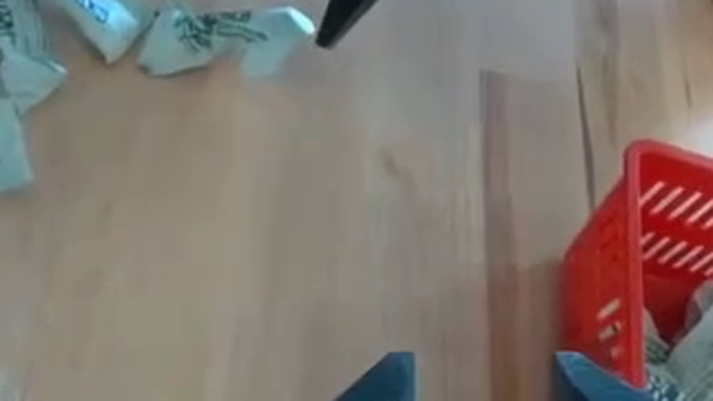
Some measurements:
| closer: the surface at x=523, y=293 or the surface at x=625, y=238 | the surface at x=625, y=238 |
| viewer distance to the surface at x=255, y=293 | 214 mm |
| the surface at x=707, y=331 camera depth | 208 mm |
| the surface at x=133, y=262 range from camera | 209 mm |
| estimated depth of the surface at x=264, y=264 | 219 mm |
